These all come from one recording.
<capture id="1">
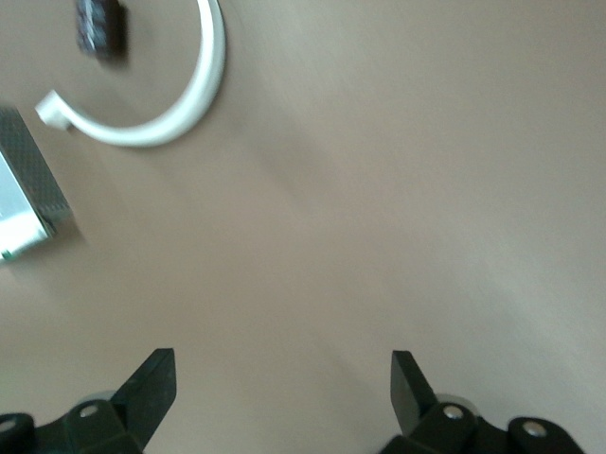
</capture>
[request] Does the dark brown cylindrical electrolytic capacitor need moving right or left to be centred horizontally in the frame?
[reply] Right
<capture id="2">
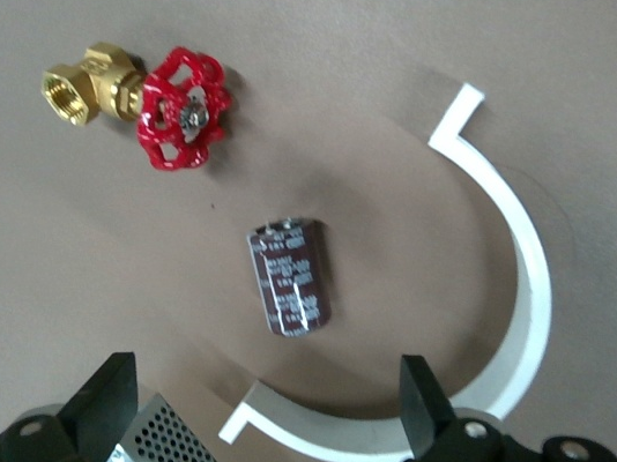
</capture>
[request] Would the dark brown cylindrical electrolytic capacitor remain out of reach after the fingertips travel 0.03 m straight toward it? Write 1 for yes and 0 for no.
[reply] 1
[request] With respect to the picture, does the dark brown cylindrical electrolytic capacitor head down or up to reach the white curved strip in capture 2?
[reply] Down
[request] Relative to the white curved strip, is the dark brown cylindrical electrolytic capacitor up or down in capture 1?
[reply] Up
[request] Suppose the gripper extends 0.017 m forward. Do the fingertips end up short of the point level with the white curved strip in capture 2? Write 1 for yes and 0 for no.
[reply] 1
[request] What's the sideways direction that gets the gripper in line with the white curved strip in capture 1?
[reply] Left
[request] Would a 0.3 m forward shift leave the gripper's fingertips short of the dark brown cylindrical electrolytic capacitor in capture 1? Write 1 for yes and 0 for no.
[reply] 0
